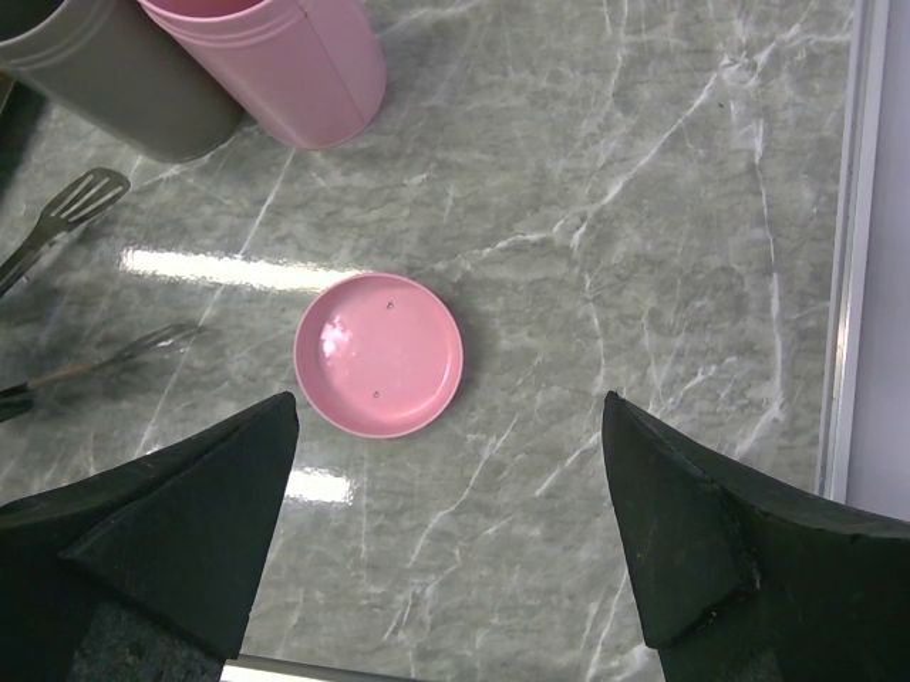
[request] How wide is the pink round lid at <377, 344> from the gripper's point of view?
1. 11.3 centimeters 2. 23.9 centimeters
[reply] 1
